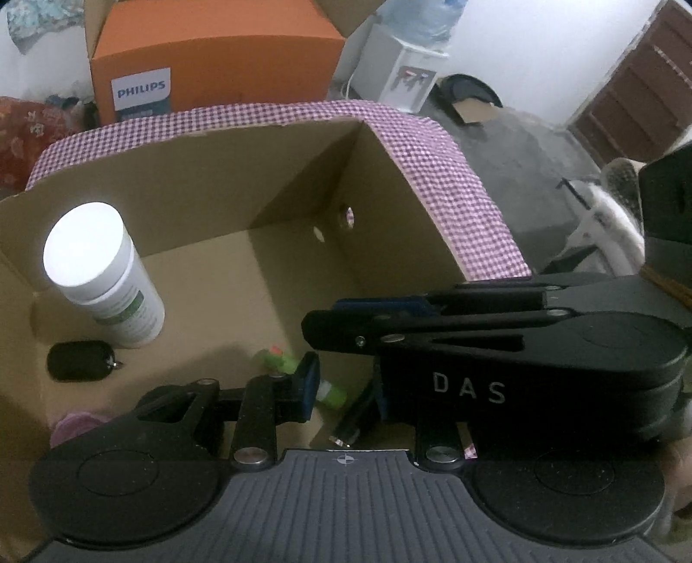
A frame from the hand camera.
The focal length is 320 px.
the point at x=500, y=174 depth estimate (centimetres): 135.8
the point at x=490, y=359 distance from viewpoint (centimetres): 6.5
Euclidean the point at x=169, y=419–the point at x=500, y=174 (centimetres): 159.4
deeper of the point at x=420, y=448 and the point at x=85, y=298: point at x=85, y=298
the point at x=119, y=365 camera range (centimetres): 18.7
range the point at x=490, y=359 to the point at x=378, y=69 (centimetres): 138.4
sensor-to-point at x=169, y=419 distance (centimetres): 7.4
